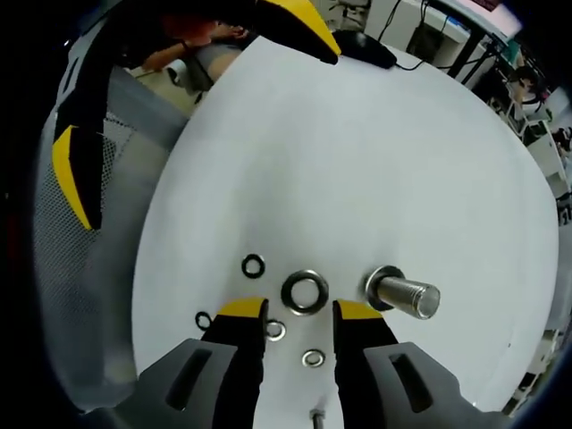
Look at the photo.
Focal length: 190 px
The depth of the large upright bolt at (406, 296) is 0.08 metres.
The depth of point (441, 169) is 0.15 metres.
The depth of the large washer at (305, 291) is 0.14 metres.
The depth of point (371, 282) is 0.12 metres.
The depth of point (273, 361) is 0.12 metres.
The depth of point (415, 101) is 0.17 metres.
